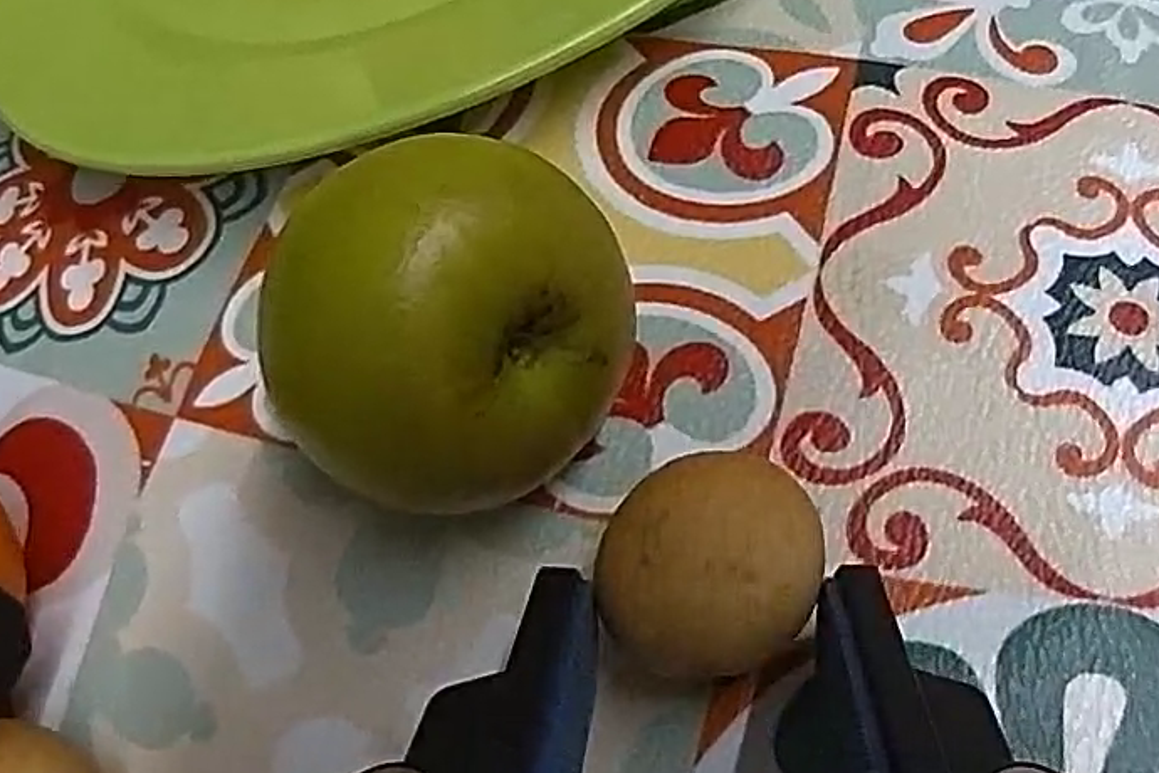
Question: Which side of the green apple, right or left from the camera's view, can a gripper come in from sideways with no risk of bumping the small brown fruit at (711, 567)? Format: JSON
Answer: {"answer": "left"}

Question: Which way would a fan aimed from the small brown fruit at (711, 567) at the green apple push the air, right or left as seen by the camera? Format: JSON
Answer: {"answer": "left"}

